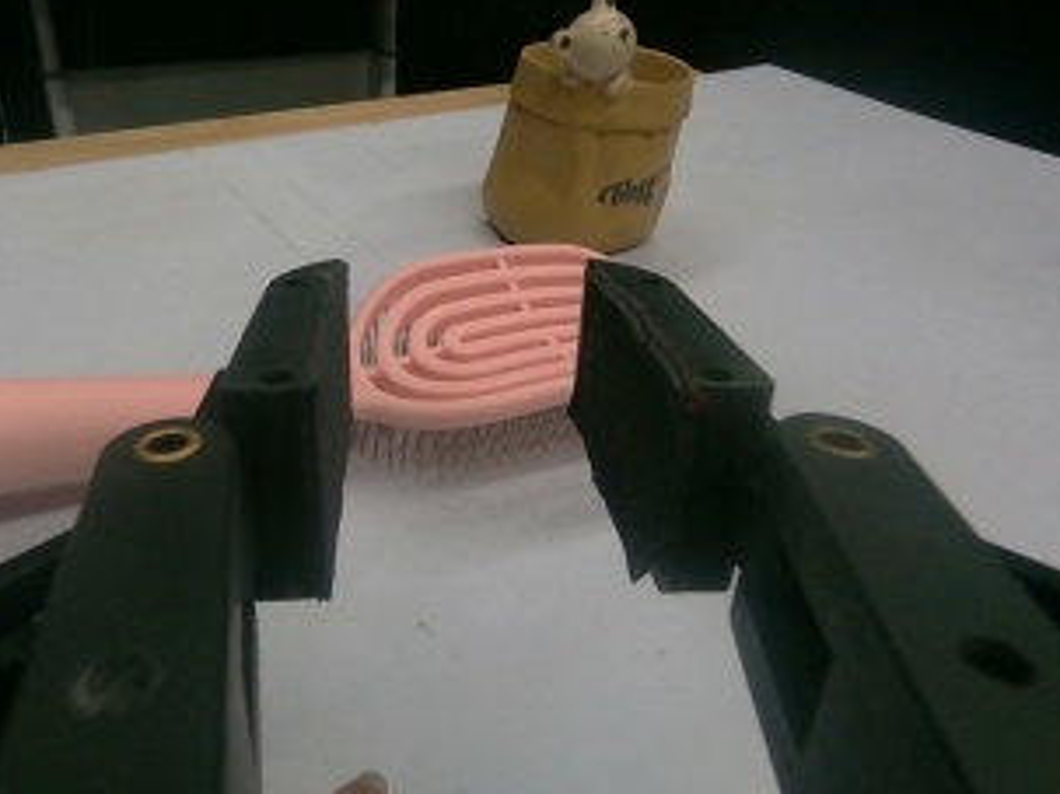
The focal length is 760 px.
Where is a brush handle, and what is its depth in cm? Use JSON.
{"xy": [15, 435], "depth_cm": 18.3}
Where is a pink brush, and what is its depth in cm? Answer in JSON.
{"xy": [467, 327], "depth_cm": 22.9}
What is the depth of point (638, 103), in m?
0.30
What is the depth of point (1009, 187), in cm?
47.0
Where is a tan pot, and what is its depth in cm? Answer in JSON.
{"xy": [582, 155], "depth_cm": 31.2}
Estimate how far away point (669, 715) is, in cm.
16.7
